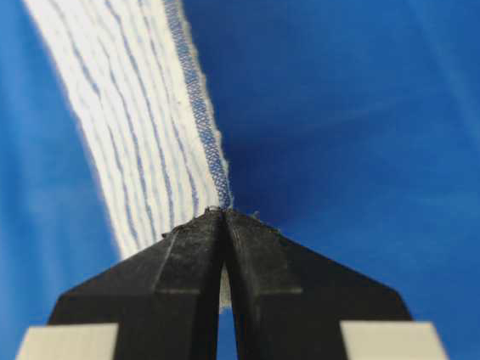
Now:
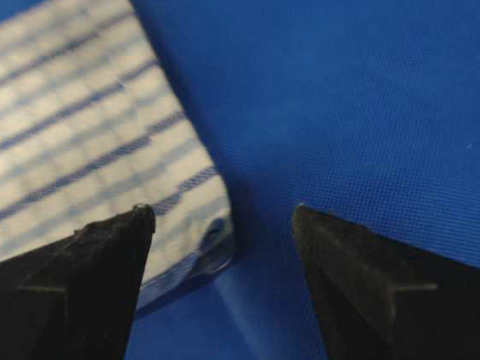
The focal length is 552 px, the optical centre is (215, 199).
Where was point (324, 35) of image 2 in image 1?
out of view
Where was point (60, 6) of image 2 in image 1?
out of view
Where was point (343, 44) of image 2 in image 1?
out of view
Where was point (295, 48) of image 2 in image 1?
out of view
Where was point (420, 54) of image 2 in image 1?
out of view
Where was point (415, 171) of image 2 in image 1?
out of view
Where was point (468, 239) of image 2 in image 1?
out of view
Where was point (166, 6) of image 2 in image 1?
out of view
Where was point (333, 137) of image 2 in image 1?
out of view
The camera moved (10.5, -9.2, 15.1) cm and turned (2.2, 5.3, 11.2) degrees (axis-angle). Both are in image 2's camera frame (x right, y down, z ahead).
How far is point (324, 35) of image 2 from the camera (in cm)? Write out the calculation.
Match in image 1: out of view, so can't triangulate
Depth ≈ 23.3 cm
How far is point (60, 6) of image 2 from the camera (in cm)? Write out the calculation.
Match in image 1: out of view, so can't triangulate
Depth ≈ 23.7 cm
